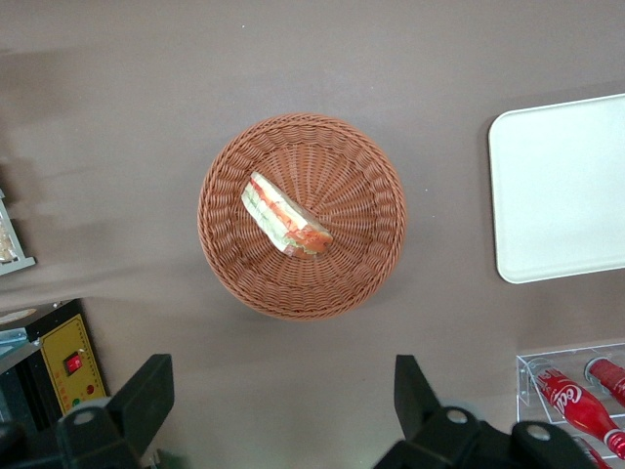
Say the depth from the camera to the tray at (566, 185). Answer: The tray at (566, 185) sits about 57.8 centimetres away.
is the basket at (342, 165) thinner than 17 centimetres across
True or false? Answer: false
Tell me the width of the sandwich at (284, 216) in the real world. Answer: The sandwich at (284, 216): about 5.7 centimetres.
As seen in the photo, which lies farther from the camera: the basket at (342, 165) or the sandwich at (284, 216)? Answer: The basket is deeper.
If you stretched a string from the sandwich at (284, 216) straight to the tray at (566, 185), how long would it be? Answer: My estimate is 44.0 centimetres.
